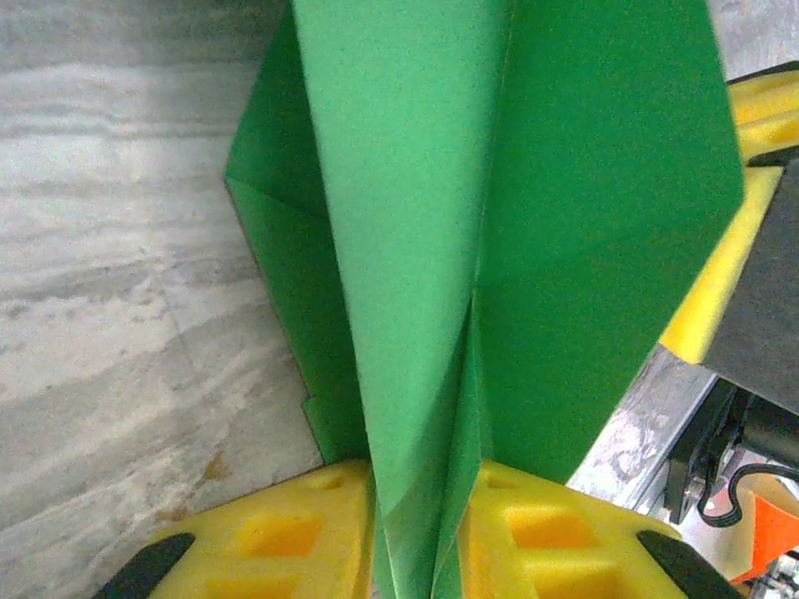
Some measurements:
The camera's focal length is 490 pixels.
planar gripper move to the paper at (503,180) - Right: 1.3 centimetres; up: 5.7 centimetres
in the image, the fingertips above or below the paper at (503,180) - Below
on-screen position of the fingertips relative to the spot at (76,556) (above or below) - Above
